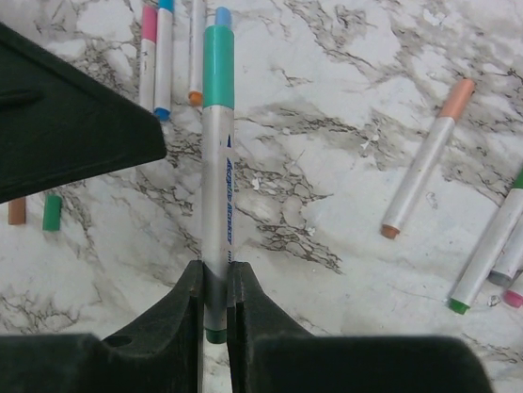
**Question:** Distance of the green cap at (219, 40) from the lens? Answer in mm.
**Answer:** 139 mm

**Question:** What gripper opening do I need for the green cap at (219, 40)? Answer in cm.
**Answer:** 1.2 cm

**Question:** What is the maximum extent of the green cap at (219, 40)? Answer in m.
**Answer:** 0.030 m

